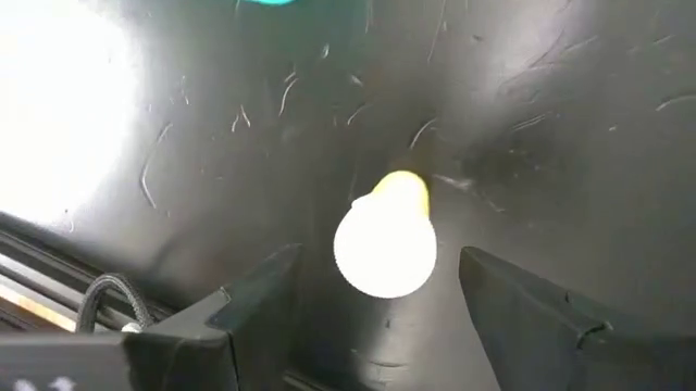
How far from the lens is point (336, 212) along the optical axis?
14.8 cm

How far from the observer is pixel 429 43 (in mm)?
126

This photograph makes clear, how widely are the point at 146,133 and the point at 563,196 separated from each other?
0.177 meters

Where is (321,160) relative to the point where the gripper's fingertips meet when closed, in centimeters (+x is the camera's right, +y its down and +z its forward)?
(-2.2, -3.5, 3.4)

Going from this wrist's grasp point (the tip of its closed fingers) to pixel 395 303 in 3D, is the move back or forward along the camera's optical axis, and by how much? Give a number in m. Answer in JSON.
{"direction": "forward", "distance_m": 0.043}

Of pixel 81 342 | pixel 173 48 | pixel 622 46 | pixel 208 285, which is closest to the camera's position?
pixel 81 342

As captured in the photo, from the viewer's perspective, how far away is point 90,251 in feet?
0.598

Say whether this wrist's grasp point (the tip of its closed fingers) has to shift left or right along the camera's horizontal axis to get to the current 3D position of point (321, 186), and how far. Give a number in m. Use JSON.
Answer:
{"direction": "left", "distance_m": 0.022}

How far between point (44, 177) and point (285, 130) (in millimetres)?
137

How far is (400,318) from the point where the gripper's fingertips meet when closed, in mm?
57

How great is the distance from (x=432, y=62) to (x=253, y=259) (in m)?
0.112

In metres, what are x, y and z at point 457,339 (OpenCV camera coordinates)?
(0.045, 0.060, 0.150)

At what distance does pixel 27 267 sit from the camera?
0.181 meters

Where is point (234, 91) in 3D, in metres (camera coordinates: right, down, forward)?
(-0.048, -0.044, 0.145)

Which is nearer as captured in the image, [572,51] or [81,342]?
[81,342]

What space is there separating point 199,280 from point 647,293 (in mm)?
189

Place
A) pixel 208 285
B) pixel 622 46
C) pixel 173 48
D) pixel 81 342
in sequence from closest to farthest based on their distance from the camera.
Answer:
pixel 81 342 → pixel 622 46 → pixel 173 48 → pixel 208 285

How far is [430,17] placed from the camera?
0.405ft

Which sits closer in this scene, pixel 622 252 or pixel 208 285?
pixel 622 252

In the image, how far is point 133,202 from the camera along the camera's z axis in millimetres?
169

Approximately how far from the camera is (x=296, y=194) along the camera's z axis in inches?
5.91

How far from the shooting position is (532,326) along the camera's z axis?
0.071m

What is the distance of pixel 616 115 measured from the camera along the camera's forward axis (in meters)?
0.118

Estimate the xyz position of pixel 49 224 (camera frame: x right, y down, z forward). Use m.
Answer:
(-0.161, 0.014, 0.186)

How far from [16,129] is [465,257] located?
22.1cm

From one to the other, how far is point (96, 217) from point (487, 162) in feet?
0.614
